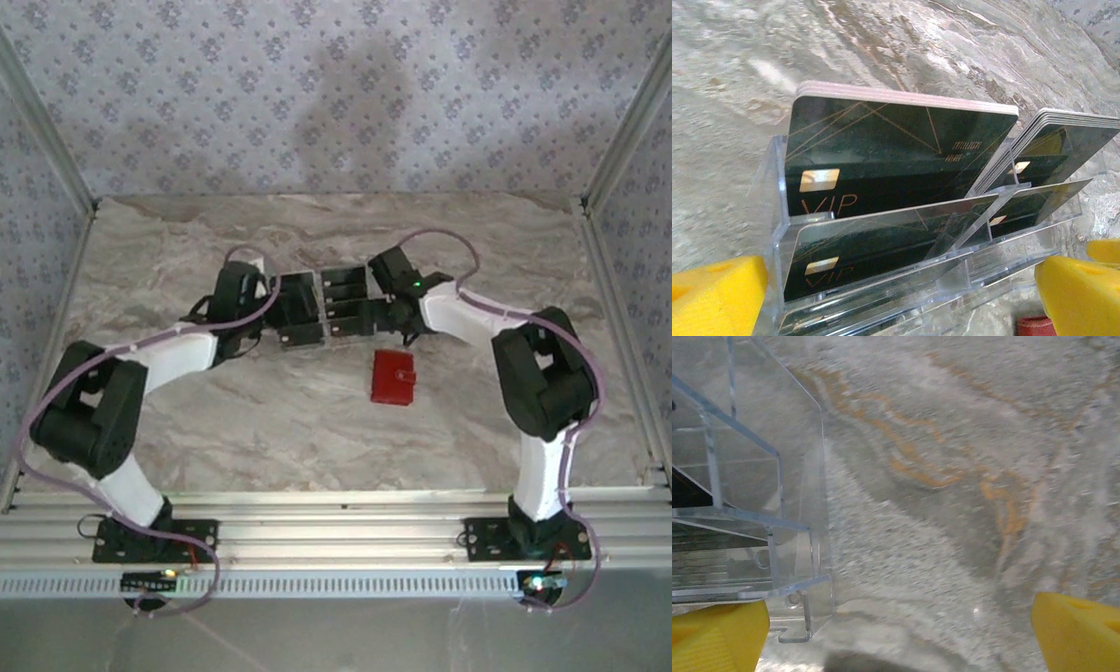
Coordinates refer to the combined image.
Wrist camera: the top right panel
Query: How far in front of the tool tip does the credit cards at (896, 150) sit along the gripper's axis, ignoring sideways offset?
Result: 19 mm
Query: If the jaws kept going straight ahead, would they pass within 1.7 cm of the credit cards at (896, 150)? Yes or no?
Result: No
